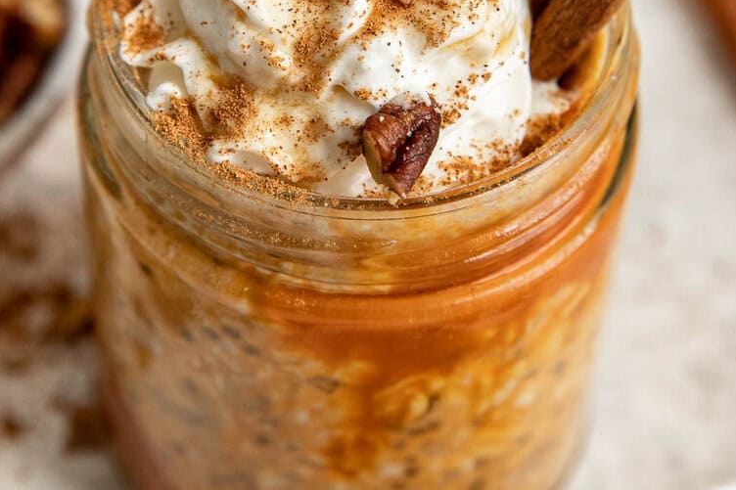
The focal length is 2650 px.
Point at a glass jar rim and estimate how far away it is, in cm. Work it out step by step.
Location: (302, 198)
Opposite edges: (95, 4), (608, 114)
Size in pixels = √((608 - 95)² + (114 - 4)²) = 525 px
True size ≈ 7.5 cm
Distance from the camera = focal length · true size / size in pixels = 2650 · 7.5 / 525 = 37.9 cm
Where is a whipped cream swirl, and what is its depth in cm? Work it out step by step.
Location: (340, 23)
Opposite edges: (130, 11), (528, 33)
Size in pixels = √((528 - 130)² + (33 - 11)²) = 399 px
True size ≈ 5.6 cm
Distance from the camera = focal length · true size / size in pixels = 2650 · 5.6 / 399 = 37.2 cm
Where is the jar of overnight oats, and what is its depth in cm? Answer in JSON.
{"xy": [364, 291], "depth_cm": 37.4}
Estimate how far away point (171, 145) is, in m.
0.37
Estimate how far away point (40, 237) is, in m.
0.49
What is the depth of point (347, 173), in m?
0.37
